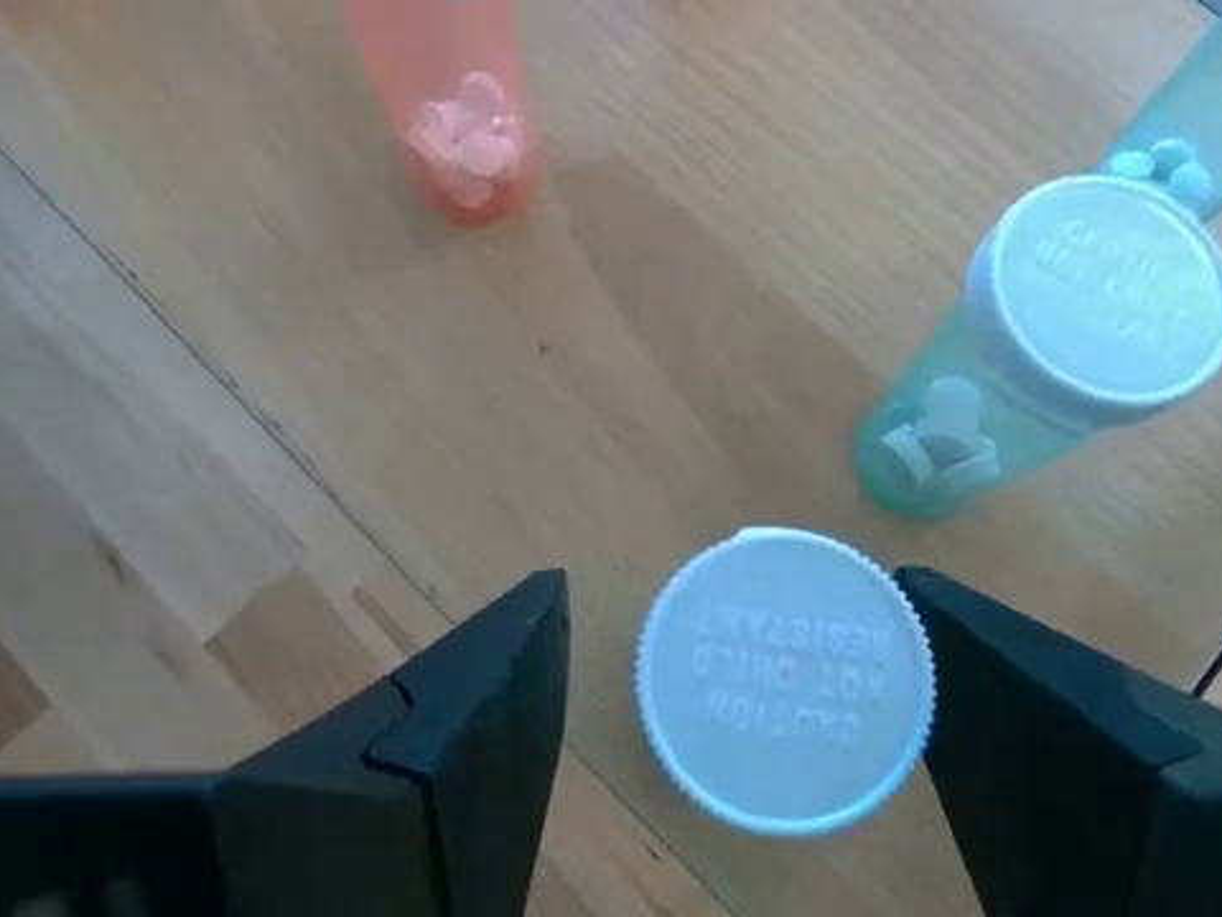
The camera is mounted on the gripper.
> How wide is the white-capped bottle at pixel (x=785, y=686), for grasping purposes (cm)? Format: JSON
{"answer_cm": 2.7}
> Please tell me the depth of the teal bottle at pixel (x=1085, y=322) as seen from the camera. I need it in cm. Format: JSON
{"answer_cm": 8.3}
